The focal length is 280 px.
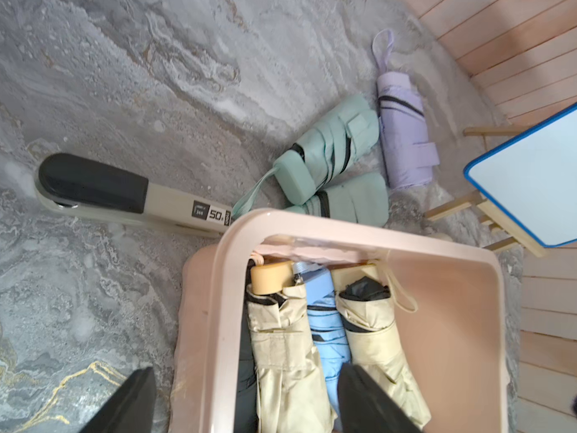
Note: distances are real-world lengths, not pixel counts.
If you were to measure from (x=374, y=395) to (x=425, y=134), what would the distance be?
426 mm

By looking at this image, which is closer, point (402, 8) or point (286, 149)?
point (286, 149)

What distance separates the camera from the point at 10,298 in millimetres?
173

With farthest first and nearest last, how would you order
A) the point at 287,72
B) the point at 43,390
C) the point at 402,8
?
the point at 402,8, the point at 287,72, the point at 43,390

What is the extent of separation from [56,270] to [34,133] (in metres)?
0.10

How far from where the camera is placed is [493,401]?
27.9 cm

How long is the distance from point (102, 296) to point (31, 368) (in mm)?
63

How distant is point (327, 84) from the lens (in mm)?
385

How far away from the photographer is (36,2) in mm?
195

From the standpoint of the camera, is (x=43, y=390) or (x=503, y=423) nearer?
(x=43, y=390)

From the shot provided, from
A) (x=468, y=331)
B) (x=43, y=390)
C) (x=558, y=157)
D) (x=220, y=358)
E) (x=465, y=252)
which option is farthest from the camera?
(x=558, y=157)

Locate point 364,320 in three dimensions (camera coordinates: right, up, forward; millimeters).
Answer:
(74, -98, 297)

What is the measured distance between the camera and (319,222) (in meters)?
0.16

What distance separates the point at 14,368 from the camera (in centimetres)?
17.1

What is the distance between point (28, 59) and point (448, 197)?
0.60m

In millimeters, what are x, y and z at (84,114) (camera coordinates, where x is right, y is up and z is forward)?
(-169, 79, 209)

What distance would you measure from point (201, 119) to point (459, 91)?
1.789 ft

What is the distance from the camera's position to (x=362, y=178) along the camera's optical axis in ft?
1.18

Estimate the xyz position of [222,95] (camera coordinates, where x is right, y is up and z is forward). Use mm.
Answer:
(-71, 119, 289)

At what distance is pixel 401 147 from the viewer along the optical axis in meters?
0.42

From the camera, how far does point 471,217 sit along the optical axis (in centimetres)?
59.2

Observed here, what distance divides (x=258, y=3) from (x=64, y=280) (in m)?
0.34

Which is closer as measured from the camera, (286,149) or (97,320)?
(97,320)
